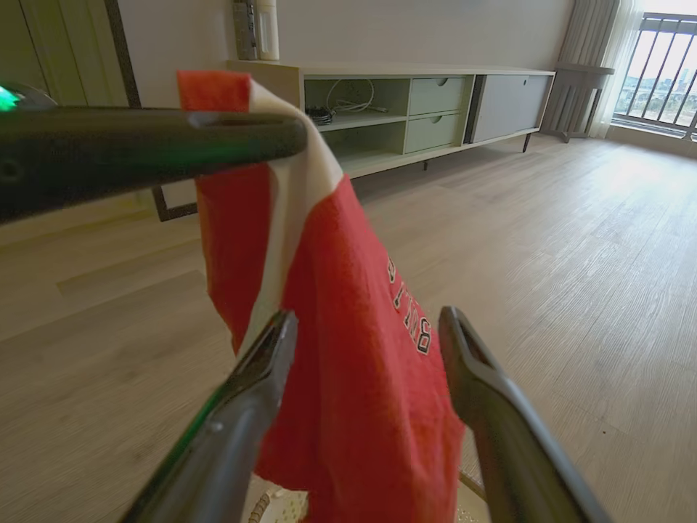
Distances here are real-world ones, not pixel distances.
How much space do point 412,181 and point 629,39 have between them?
7.936 feet

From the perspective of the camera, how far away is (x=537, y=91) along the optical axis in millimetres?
2042

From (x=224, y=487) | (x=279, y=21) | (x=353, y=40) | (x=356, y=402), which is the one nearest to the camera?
(x=224, y=487)

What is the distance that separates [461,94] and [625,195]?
1.014 m

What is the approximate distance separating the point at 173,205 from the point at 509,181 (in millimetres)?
1611

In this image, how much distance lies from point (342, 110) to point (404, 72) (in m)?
0.286

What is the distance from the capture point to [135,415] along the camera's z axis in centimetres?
66.9

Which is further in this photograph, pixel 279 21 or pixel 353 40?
pixel 353 40

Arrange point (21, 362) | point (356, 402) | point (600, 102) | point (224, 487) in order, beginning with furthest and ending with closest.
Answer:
point (600, 102)
point (21, 362)
point (356, 402)
point (224, 487)

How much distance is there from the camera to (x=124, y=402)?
69.5 cm

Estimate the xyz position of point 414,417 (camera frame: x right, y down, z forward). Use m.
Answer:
(0.025, 0.058, 0.132)

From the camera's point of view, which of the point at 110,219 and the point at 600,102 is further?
the point at 600,102

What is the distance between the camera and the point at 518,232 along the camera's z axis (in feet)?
4.424

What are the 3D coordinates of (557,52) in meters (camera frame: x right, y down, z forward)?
(1.716, -1.712, 2.818)

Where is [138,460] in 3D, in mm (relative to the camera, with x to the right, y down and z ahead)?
(-347, 330, 598)

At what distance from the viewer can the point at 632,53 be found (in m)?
2.743

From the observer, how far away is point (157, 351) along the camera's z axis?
31.78 inches

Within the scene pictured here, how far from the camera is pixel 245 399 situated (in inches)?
3.13

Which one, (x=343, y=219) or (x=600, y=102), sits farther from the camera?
(x=600, y=102)

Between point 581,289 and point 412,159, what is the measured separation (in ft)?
2.798

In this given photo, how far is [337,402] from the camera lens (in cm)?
11.7

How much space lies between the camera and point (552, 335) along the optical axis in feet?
2.837

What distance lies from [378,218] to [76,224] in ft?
3.692
